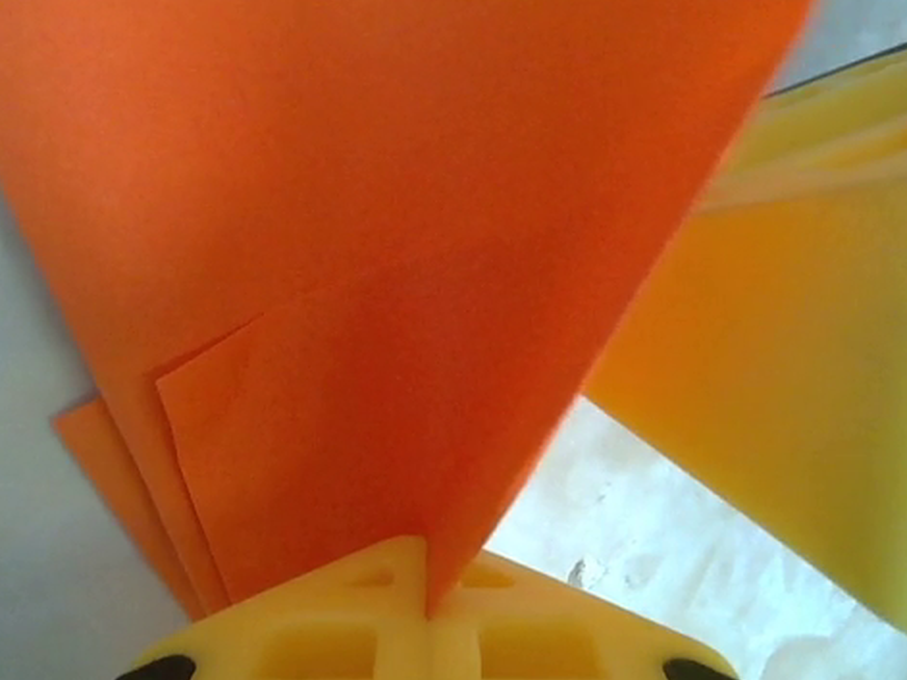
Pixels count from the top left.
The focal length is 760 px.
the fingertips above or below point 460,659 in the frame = above
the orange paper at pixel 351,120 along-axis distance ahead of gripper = 2 cm
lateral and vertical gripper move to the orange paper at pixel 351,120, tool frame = left by 1 cm, up by 5 cm
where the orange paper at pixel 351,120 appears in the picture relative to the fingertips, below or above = above
